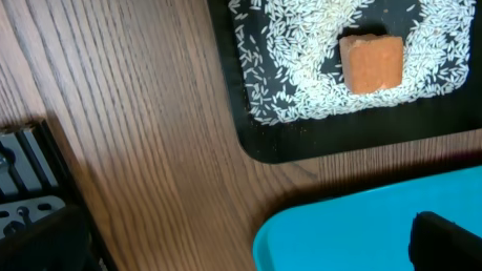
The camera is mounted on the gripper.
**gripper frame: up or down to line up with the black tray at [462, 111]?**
down

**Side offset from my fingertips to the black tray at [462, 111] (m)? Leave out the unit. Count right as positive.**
0.165

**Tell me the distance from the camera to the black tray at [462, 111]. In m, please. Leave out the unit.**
0.262

